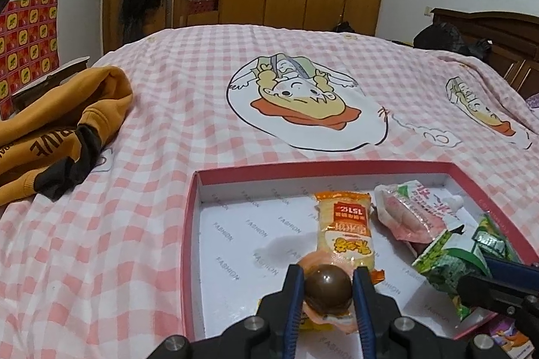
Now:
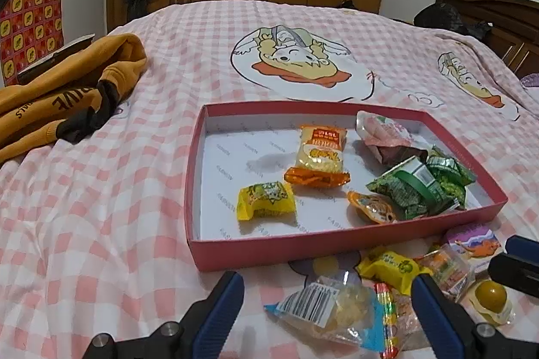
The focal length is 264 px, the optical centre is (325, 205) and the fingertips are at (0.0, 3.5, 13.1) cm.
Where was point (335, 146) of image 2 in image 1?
[363, 231]
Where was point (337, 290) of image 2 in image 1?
out of view
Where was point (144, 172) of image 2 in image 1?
[128, 270]
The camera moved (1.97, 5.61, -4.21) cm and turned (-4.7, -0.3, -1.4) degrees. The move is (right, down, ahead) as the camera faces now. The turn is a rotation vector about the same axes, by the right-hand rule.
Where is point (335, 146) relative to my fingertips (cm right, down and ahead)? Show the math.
Same point in image 1: (363, 231)
Lens distortion: small
With the camera's turn undone = (363, 231) rotated by (4.7, 0.3, 1.4) degrees = (364, 210)
Disparity in y = 210 - 146 = 64 px
Pixels from centre = 210 - 205 = 5 px
Depth = (focal length * move down - pixels from centre * move ahead) / disparity = (264 * 5.61 - 5 * (-4.21)) / 64 = (1481.04 - (-21.05)) / 64 = 1502.09 / 64 = 23.5 cm
Right of the camera ≈ 0.9 cm
Down from the camera ≈ -5.4 cm
From the fingertips = (right, down, depth) - fingertips = (0.9, -5.4, 23.5) - (0.0, 3.5, 13.1) = (0.9, -8.9, 10.4) cm
Would closing now pinch that exact spot? no
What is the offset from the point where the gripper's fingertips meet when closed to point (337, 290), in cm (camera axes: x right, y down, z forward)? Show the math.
Same point in image 1: out of view, so can't triangulate
Depth by eye ≈ 12.9 cm
Right of the camera = (x - centre x) * depth / focal length = (337 - 325) * 12.9 / 264 = 0.6 cm
Down from the camera = (y - centre y) * depth / focal length = (290 - 205) * 12.9 / 264 = 4.2 cm
From the fingertips = (right, down, depth) - fingertips = (0.6, 4.2, 12.9) - (0.0, 3.5, 13.1) = (0.6, 0.7, -0.2) cm
Would closing now pinch that exact spot? yes
